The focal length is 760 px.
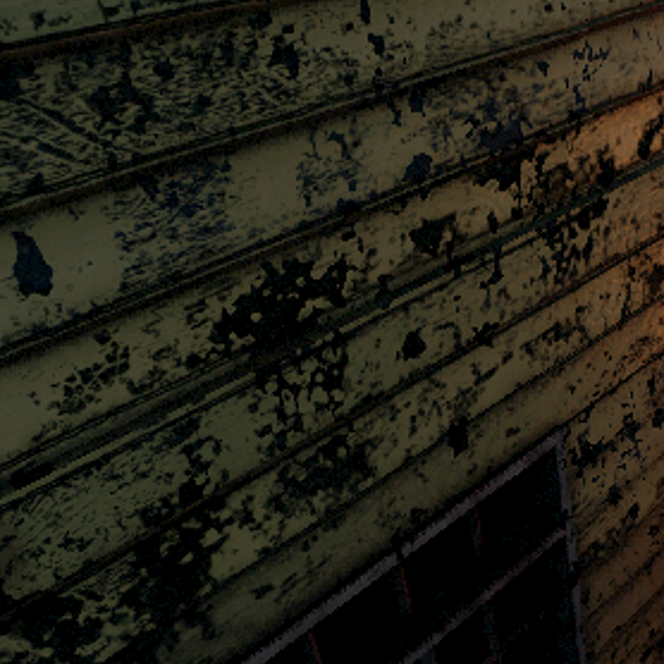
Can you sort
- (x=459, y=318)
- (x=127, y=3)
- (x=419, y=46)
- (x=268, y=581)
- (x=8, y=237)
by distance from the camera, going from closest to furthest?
(x=8, y=237) → (x=127, y=3) → (x=268, y=581) → (x=419, y=46) → (x=459, y=318)

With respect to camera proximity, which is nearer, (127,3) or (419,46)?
(127,3)

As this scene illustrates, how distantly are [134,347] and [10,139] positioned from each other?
0.40 meters

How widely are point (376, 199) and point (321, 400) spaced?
1.55ft

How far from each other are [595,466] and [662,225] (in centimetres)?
83

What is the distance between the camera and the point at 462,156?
2017mm

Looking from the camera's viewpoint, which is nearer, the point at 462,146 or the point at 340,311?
the point at 340,311

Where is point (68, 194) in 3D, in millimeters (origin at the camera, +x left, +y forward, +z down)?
(451, 1420, -217)

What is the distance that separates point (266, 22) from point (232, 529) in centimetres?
103

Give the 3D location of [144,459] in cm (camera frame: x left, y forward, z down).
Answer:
(37, 153, 27)

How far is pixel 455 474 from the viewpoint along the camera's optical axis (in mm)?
2145

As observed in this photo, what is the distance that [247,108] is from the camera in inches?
64.1

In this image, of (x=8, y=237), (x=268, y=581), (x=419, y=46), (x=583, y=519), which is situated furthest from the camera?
(x=583, y=519)

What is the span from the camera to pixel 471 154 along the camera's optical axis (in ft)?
6.68

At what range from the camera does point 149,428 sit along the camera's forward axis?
153cm

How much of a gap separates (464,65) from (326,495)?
42.3 inches

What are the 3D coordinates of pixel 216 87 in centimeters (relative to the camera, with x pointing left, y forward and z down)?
(21, 159, -44)

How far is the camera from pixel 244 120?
1625 mm

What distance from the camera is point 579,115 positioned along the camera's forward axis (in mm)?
2291

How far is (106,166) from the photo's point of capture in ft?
4.78

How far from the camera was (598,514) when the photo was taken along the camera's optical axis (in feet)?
8.82

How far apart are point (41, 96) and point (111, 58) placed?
0.15 metres
